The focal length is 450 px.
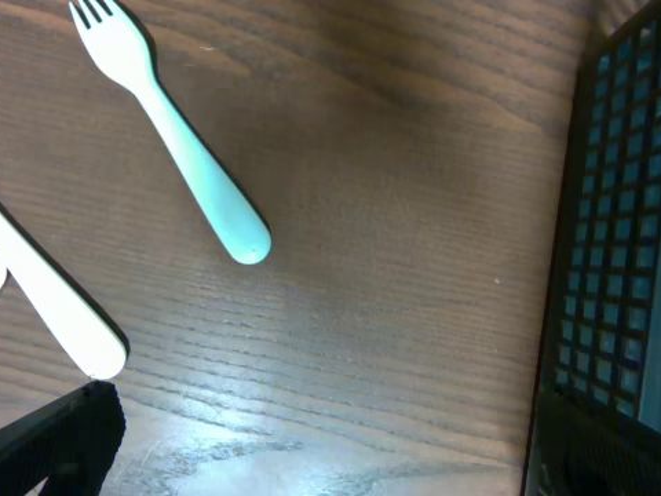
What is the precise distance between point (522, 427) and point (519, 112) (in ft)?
0.56

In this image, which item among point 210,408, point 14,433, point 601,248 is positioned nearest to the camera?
point 14,433

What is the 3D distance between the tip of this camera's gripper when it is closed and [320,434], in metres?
0.15

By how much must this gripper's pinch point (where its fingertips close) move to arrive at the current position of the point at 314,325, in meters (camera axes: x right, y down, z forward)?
(-0.006, 0.006, 0.137)

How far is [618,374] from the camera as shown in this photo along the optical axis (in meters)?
0.18

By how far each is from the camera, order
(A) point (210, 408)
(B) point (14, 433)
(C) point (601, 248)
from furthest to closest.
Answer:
(A) point (210, 408) > (C) point (601, 248) > (B) point (14, 433)

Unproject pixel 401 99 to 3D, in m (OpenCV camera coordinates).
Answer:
(0.038, -0.079, 0.239)

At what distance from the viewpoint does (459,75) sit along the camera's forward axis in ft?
0.79

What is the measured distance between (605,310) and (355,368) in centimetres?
11.9

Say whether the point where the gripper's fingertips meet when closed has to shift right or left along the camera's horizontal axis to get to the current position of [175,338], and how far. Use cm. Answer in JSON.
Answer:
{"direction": "left", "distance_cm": 7.6}

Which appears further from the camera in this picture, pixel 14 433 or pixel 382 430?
pixel 382 430

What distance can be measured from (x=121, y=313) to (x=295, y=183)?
0.11 meters

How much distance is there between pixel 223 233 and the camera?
0.22m

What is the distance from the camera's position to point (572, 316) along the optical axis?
0.722 feet

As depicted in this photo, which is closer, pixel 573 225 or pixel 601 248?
pixel 601 248

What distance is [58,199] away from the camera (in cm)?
21.9

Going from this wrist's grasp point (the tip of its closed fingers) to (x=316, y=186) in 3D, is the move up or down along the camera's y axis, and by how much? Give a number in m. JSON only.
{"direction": "up", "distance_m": 0.066}

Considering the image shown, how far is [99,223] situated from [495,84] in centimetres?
22.0

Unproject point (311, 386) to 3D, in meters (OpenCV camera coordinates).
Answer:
(-0.010, 0.072, 0.231)

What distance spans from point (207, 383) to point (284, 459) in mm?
56

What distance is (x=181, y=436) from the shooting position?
0.735 ft

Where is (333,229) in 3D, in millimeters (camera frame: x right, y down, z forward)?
(2, -10, 234)

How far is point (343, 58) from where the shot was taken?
0.23m

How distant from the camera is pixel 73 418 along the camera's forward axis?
8.0 cm

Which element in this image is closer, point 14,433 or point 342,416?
point 14,433

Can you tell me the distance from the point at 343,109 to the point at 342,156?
0.081 feet

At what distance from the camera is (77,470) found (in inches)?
3.24
